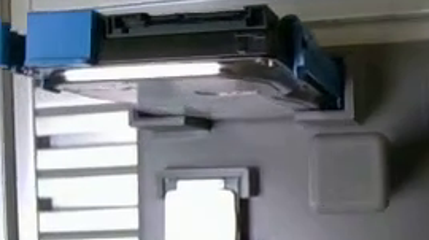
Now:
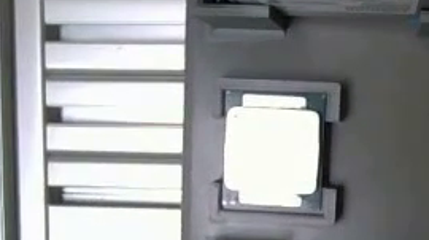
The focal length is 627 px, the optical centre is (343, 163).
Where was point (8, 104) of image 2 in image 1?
[11, 198]
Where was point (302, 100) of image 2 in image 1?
[221, 183]
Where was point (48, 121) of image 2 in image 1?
[41, 209]
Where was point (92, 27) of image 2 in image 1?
[73, 136]
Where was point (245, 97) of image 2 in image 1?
[178, 183]
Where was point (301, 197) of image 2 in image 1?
out of view
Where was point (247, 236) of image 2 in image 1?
out of view
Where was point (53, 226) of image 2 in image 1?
out of view
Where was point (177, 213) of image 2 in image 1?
out of view
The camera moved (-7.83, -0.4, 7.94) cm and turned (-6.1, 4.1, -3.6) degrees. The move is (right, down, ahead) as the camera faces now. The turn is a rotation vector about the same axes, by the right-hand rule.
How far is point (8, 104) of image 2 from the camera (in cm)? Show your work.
Same point in image 1: (11, 198)
Lens distortion: small
Corrected for the turn = (11, 198) rotated by (6.1, -4.1, 3.6) degrees = (-49, 108)
Disparity in x = -49 - 8 = -57 px
Pixels from centre = -49 - 343 = -392 px
Depth = (focal length * move right - pixels from centre * move ahead) / disparity = (627 * (-7.83) - (-392) * 7.94) / (-57) = (-4909.41 - (-3112.48)) / (-57) = -1796.93 / (-57) = 31.5 cm
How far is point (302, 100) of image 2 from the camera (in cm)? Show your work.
Same point in image 1: (221, 183)
Lens distortion: small
Corrected for the turn = (221, 183) rotated by (6.1, -4.1, 3.6) degrees = (174, 107)
Disparity in x = 174 - 302 = -128 px
Pixels from centre = 174 - 343 = -169 px
Depth = (focal length * move right - pixels from centre * move ahead) / disparity = (627 * (-7.83) - (-169) * 7.94) / (-128) = (-4909.41 - (-1341.86)) / (-128) = -3567.55 / (-128) = 27.9 cm
